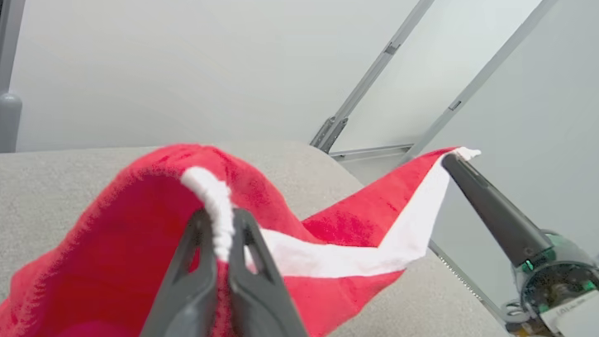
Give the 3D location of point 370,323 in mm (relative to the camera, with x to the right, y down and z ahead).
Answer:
(76, 167, 443)

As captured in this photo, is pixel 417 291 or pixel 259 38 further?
pixel 259 38

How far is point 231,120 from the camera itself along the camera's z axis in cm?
100.3

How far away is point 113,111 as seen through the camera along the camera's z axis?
2.412ft

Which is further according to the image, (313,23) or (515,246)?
(313,23)

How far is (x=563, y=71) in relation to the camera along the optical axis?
1010 mm

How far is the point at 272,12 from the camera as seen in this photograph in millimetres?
852

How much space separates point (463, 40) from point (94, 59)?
123.5cm

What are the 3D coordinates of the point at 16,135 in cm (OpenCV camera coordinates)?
(-47.1, -5.9, 61.4)

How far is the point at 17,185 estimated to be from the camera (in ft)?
1.033

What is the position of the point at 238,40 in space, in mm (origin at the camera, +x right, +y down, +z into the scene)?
(-126, -263, 841)

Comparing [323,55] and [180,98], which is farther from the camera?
[323,55]

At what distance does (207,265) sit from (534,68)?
3.810 ft

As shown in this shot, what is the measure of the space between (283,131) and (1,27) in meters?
0.793

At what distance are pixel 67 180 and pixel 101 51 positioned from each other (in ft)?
1.221

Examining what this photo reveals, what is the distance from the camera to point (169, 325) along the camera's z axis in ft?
0.217

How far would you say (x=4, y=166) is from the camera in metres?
0.325

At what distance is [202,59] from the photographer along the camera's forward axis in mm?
804

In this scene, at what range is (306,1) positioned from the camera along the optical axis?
89.8cm

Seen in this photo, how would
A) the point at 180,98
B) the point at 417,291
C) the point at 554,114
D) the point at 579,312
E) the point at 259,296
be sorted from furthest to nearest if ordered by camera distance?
the point at 554,114
the point at 180,98
the point at 417,291
the point at 579,312
the point at 259,296

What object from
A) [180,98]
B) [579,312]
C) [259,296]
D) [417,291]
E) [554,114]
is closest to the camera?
[259,296]

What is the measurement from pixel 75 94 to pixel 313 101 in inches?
27.12

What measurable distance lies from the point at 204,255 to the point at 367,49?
118.4 cm
